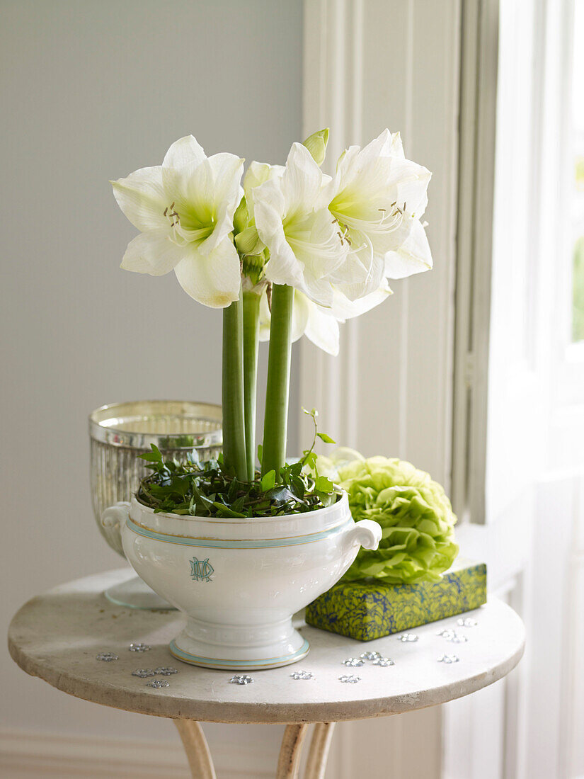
true width of the mercury glass vase seen at (129,469) ... 0.16 metres
physical length of the tureen pedestal foot seen at (240,645) ... 0.15 metres
longer object the mercury glass vase seen at (129,469) vs the green patterned gift box seen at (398,603) ... the mercury glass vase
closer to camera (the tureen pedestal foot seen at (240,645) vs the mercury glass vase seen at (129,469)) ... the tureen pedestal foot
